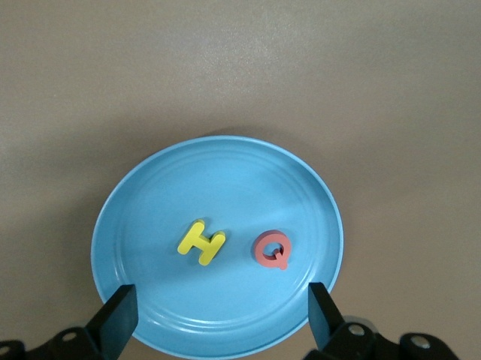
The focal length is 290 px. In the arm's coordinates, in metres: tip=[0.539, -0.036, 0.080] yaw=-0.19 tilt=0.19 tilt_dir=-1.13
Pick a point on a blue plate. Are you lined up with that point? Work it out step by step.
Blue plate: at (135, 217)
Spot straight below the gripper: (216, 227)
Error right in the picture ~ -0.063 m
Error up in the picture ~ 0.014 m
Picture right, in the arm's axes = (cos(yaw), sin(yaw)) = (cos(-0.19), sin(-0.19)) = (0.982, -0.189)
Picture up, in the arm's axes = (-sin(yaw), cos(yaw)) = (0.189, 0.982)
Move = error right * picture right + error up * picture up = -0.063 * (0.982, -0.189) + 0.014 * (0.189, 0.982) = (-0.059, 0.026) m
Goal = tip + move = (0.539, -0.036) + (-0.059, 0.026) = (0.480, -0.010) m
Length of the move = sqrt((-0.059)**2 + 0.026**2) = 0.064 m
Lined up (within 0.02 m)? 0.064 >= 0.02, so no
